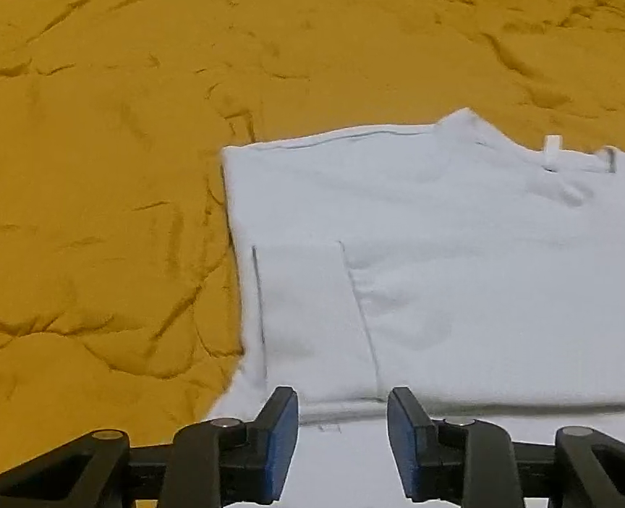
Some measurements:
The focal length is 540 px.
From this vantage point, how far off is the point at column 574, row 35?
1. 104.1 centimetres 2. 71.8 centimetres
2
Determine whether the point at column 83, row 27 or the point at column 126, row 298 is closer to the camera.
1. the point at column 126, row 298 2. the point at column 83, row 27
1
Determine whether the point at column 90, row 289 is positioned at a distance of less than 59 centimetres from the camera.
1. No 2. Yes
2
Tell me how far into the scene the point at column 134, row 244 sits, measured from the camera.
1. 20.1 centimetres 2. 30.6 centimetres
2
